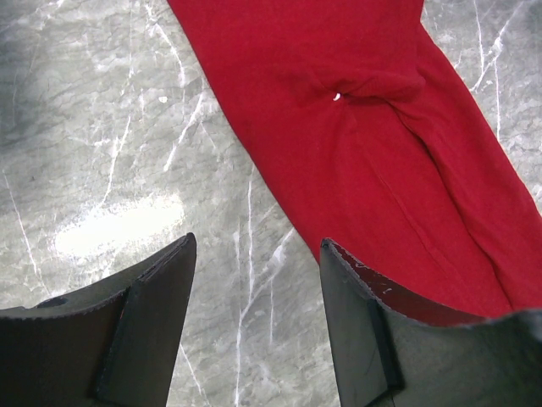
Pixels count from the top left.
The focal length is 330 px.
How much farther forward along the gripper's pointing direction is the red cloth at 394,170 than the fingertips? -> 17 cm
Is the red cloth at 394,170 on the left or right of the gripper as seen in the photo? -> right
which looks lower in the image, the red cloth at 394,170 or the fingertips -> the fingertips
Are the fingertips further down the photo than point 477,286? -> no
